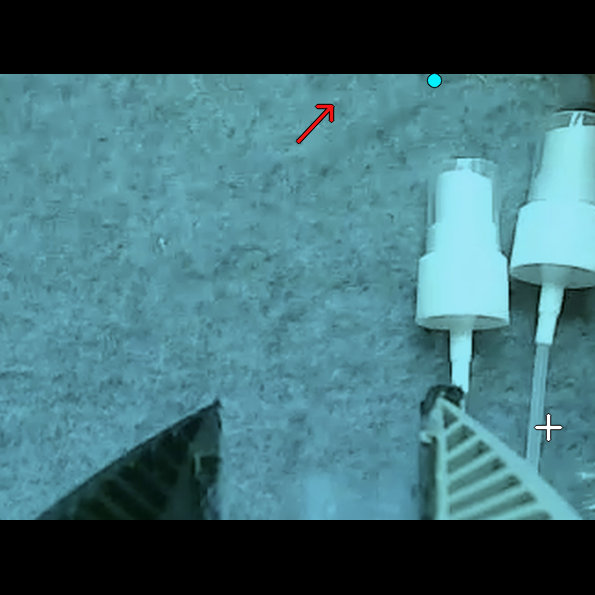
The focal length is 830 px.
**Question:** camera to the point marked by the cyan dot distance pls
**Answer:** 0.232 meters

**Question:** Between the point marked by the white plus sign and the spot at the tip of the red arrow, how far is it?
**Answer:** 0.103 meters

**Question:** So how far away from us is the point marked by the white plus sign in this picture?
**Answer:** 0.218 meters

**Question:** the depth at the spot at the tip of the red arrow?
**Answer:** 0.232 meters

